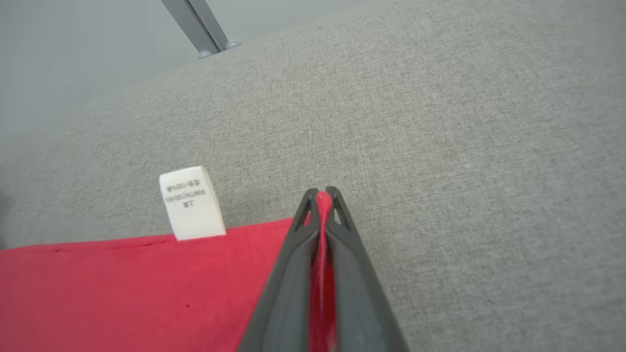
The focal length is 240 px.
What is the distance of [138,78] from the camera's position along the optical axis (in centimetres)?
57.9

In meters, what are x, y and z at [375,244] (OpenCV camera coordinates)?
(0.030, 0.033, 0.114)

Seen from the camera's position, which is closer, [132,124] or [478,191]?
[478,191]

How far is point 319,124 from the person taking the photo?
0.522 ft

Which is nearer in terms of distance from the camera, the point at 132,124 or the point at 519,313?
the point at 519,313

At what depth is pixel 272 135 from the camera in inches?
6.47

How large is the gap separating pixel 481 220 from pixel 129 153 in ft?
0.807

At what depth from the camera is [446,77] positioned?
155mm

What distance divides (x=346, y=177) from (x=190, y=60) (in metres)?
0.583

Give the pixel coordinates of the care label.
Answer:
[191, 203]

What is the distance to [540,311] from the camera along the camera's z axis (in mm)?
88

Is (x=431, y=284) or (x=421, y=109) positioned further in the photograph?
(x=421, y=109)

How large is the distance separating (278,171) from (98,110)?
251mm

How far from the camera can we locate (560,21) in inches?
6.31

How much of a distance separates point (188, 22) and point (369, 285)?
61.3 centimetres

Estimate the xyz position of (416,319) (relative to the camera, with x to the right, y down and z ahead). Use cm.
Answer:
(4.2, 5.9, 9.7)

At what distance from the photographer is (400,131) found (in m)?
0.142

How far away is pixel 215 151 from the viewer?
0.169m
